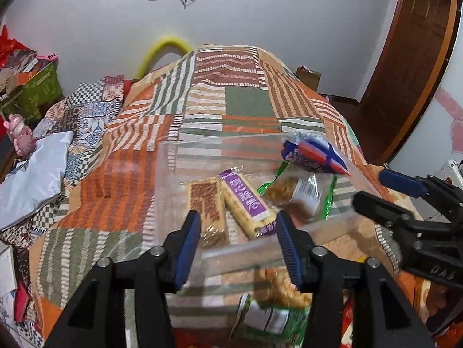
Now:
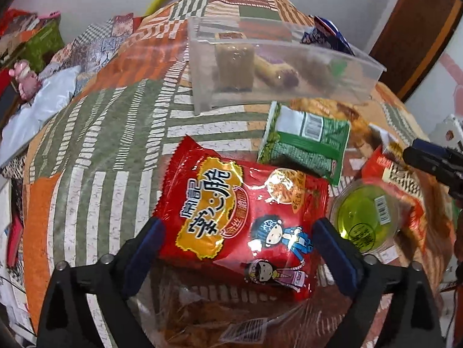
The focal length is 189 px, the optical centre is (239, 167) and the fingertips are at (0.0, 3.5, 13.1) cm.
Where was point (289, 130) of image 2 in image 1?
[255, 325]
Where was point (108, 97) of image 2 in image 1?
[94, 243]
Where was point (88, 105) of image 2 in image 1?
[77, 245]
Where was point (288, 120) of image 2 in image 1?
[255, 318]
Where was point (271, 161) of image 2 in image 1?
[241, 338]
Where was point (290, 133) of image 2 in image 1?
[256, 327]
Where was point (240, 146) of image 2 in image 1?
[216, 323]
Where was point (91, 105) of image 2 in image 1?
[79, 247]
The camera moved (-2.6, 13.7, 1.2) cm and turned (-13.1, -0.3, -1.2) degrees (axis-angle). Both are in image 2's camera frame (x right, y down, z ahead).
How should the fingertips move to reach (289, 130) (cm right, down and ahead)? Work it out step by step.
Match in image 1: (255, 325)
Lens distortion: too large to triangulate
Depth by eye ≈ 14.0 cm
Right of the camera = (x − centre x) × depth / focal length = (289 − 239) × 14.0 / 189 = 3.7 cm
Down from the camera = (y − centre y) × depth / focal length = (130 − 167) × 14.0 / 189 = -2.7 cm
From the fingertips = (right, down, depth) − fingertips = (3.7, -2.7, 14.0) − (0.0, 3.5, 13.1) = (3.7, -6.2, 0.9) cm
Between the fingers? no
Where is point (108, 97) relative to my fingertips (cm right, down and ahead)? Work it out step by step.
Match in image 1: (94, 243)
Lens distortion: too large to triangulate
Depth by eye ≈ 18.0 cm
Right of the camera ≈ -16.2 cm
Down from the camera ≈ -8.6 cm
From the fingertips = (right, down, depth) − fingertips = (-16.2, -8.6, 18.0) − (0.0, 3.5, 13.1) = (-16.2, -12.1, 4.9) cm
Between the fingers? no
